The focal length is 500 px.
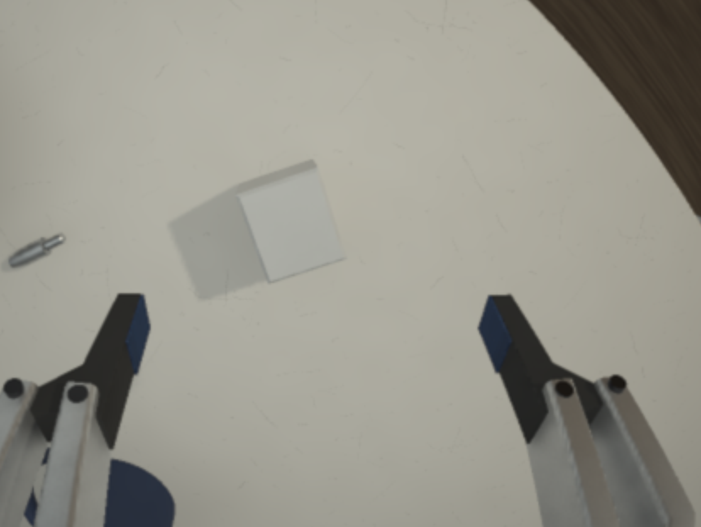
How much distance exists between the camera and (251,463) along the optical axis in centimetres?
26.9

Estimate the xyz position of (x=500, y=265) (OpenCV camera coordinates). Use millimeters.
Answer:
(77, 1, 250)

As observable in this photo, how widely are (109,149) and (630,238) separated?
0.277 metres

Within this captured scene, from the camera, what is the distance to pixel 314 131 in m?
0.214

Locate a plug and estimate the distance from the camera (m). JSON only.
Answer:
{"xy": [36, 251], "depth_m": 0.202}

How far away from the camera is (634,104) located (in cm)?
72.7

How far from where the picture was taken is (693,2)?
0.411 meters

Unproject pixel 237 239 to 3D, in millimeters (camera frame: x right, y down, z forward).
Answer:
(-51, -11, 225)

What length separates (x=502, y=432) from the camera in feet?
0.949

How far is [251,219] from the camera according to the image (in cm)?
19.4

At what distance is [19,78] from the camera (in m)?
0.183

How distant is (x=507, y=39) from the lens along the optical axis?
0.701ft
